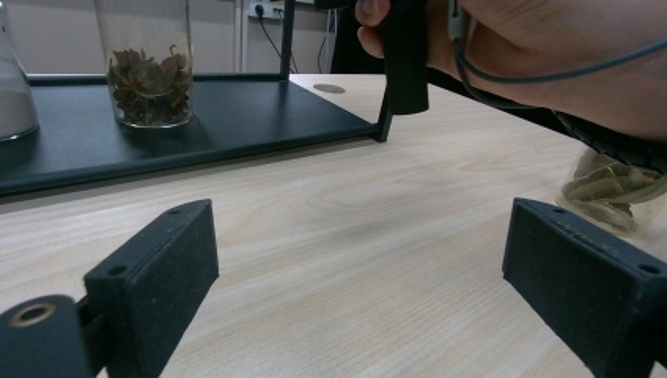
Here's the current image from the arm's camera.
Compare the surface at column 433, row 304 with the surface at column 441, row 356: which one is closer to the camera?
(1) the surface at column 441, row 356
(2) the surface at column 433, row 304
Answer:
1
Do you think the surface at column 510, row 295 or the surface at column 398, row 326 is closer to the camera?
(1) the surface at column 510, row 295
(2) the surface at column 398, row 326
Answer:
2
Work out how far the surface at column 206, row 16 is from the camera's viewpoint.
(1) 0.985 m
(2) 1.448 m
Answer:
2
Please report the distance between the lens and the surface at column 540, row 336.
(1) 0.167 m
(2) 0.025 m
(3) 0.047 m
(4) 0.088 m
Answer:
1
